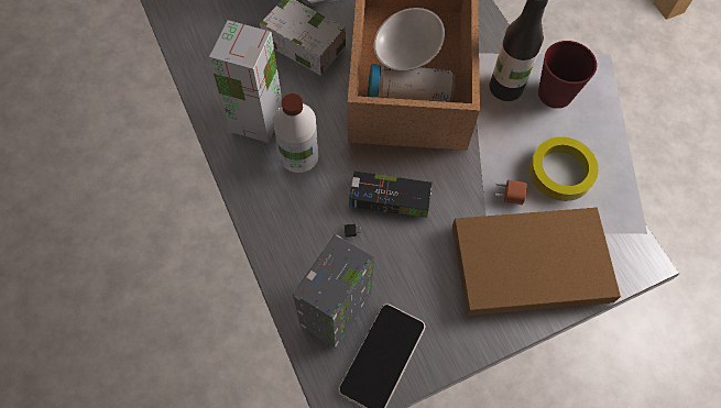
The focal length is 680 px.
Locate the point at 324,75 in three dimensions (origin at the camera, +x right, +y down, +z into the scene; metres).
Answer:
(-0.063, -0.225, 1.192)

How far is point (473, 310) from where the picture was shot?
98.5 centimetres

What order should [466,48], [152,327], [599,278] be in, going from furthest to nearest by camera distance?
[152,327] → [466,48] → [599,278]

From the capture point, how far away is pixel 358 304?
961mm

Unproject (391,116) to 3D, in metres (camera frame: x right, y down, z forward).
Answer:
(0.048, -0.136, 1.053)

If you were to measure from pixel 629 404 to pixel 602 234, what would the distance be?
1047 mm

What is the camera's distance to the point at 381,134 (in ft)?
3.625

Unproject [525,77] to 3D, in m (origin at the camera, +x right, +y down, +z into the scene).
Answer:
(0.273, -0.209, 1.120)

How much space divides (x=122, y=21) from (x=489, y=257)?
1875 millimetres

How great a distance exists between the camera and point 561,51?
1.134 metres

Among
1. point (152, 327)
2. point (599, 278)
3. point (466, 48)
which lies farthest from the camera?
point (152, 327)

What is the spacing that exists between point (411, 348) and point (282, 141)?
0.361 metres

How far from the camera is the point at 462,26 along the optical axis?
120.8cm

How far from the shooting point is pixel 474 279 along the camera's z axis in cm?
100.1

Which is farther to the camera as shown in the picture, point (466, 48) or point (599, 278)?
point (466, 48)

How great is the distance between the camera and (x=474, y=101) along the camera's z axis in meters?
1.030

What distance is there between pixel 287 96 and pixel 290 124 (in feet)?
0.137

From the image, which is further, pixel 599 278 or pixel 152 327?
pixel 152 327

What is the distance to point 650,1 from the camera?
249.5cm

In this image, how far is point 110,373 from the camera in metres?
1.889

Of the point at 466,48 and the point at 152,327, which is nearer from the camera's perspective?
the point at 466,48

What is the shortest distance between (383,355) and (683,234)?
1.486 metres

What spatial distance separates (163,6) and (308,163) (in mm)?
434
